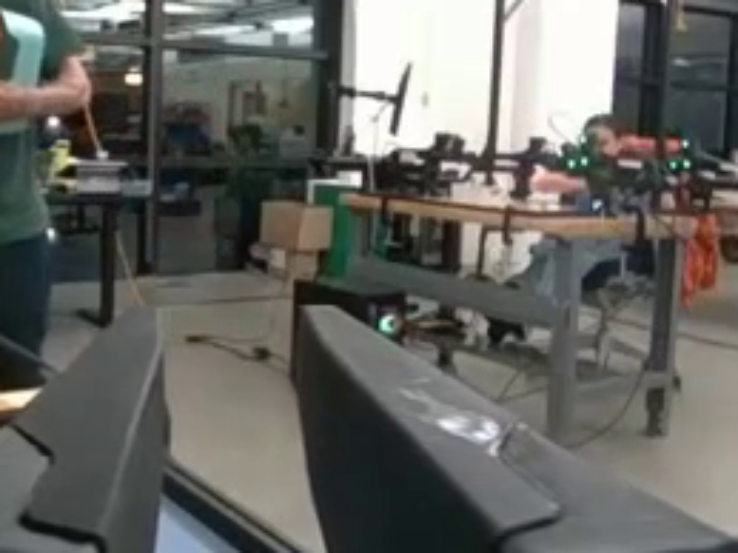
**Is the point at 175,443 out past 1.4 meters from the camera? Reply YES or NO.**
YES

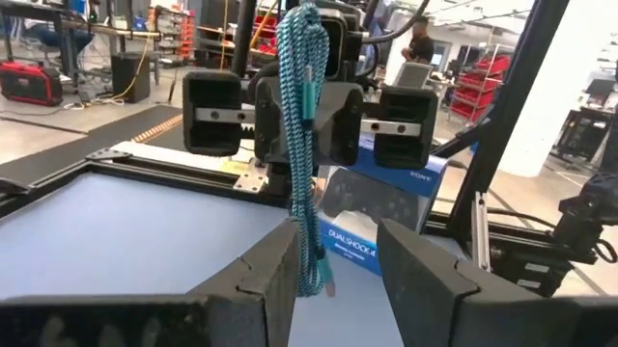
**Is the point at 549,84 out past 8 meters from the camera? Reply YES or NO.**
NO

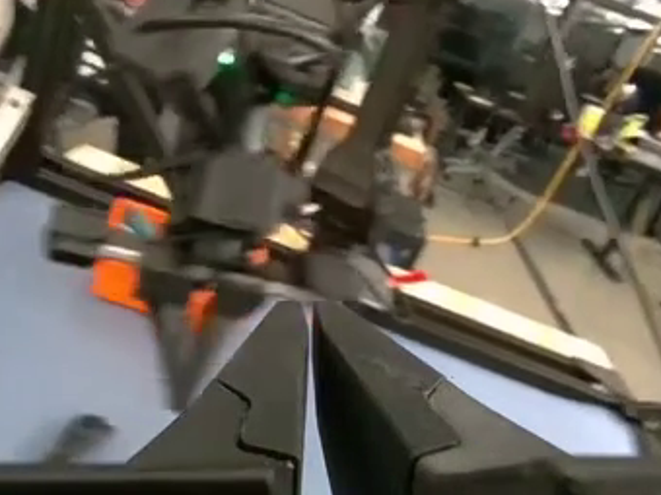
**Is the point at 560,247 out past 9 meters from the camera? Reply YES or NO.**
NO

